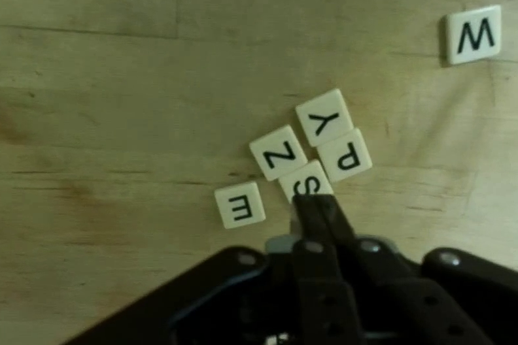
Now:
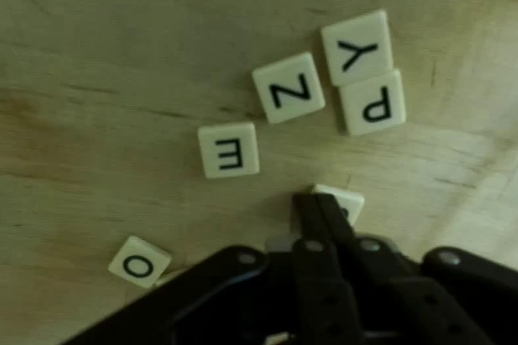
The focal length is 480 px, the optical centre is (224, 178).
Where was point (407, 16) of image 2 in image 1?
[357, 89]
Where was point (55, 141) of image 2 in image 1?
[107, 214]
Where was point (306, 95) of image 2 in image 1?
[292, 156]
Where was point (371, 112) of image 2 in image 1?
[344, 162]
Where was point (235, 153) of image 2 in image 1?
[245, 206]
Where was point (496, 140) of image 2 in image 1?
[448, 171]
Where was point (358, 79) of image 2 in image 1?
[329, 139]
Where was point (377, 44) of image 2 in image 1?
[338, 113]
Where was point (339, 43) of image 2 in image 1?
[309, 116]
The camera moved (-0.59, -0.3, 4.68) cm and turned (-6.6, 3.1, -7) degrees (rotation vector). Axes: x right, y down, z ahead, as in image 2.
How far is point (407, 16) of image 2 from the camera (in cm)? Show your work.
Same point in image 1: (357, 89)
Lens distortion: small
With the camera's turn undone = (357, 89) rotated by (6.6, -3.1, 7) degrees = (346, 48)
Disparity in x = 346 − 407 = -61 px
Pixels from centre = 346 − 224 = 122 px
Depth = (focal length × move right − pixels from centre × move ahead) ÷ disparity = (480 × (-0.59) − 122 × 4.68) ÷ (-61) = (-283.2 − 570.96) ÷ (-61) = -854.16 ÷ (-61) = 14.0 cm
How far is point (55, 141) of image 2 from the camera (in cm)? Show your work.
Same point in image 1: (107, 214)
Lens distortion: small
With the camera's turn undone = (107, 214) rotated by (6.6, -3.1, 7) degrees = (79, 143)
Disparity in x = 79 − 55 = 24 px
Pixels from centre = 79 − 224 = -145 px
Depth = (focal length × move right − pixels from centre × move ahead) ÷ disparity = (480 × (-0.59) − (-145) × 4.68) ÷ 24 = (-283.2 − (-678.6)) ÷ 24 = 395.4 ÷ 24 = 16.5 cm
